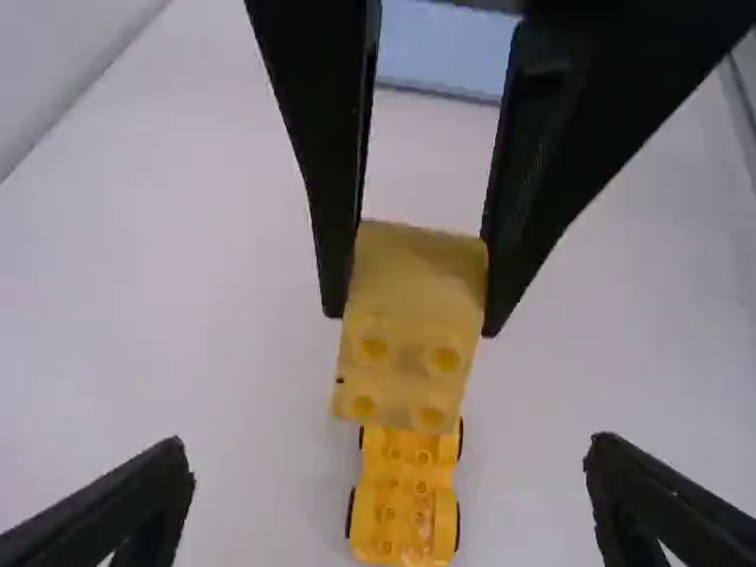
am I lined up on the block at <416, 301> to within 1.8 inches
Answer:
Yes.
